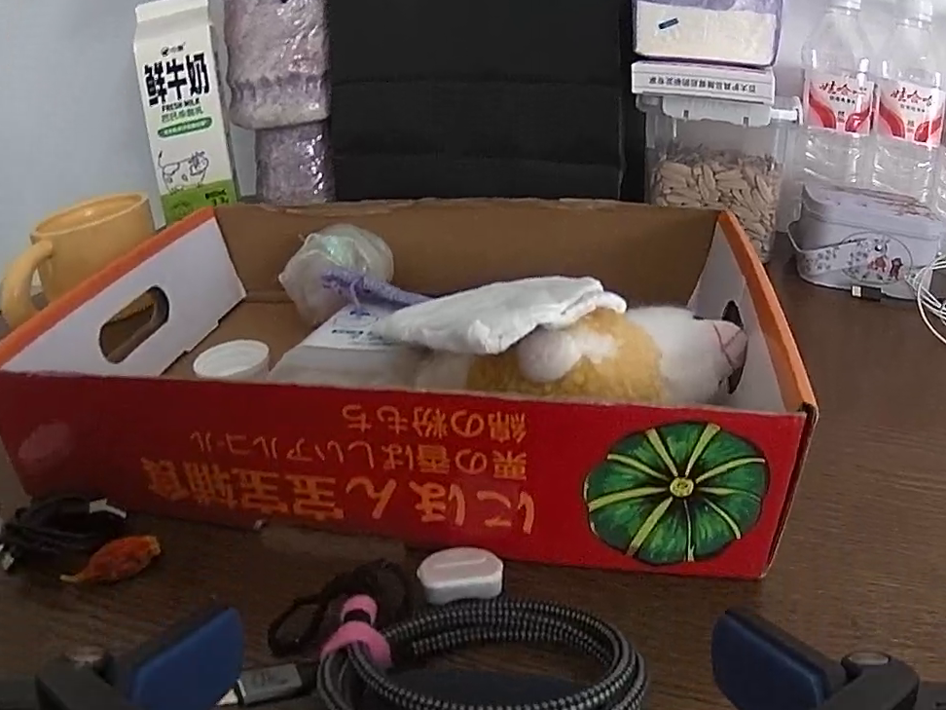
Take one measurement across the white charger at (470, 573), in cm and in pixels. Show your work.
Actual size ≈ 2.8 cm
Edge pixels: (418, 580), (503, 569)
Size in the image = √((503 - 418)² + (580 - 569)²) = 86 px
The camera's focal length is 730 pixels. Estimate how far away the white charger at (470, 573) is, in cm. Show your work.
Distance = focal length × actual size / size in the image = 730 × 2.8 / 86 = 23.8 cm
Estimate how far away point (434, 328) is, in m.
0.241
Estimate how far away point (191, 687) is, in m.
0.103
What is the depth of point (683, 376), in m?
0.259
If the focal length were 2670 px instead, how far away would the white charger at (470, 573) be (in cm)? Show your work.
Distance = focal length × actual size / size in the image = 2670 × 2.8 / 86 = 86.9 cm
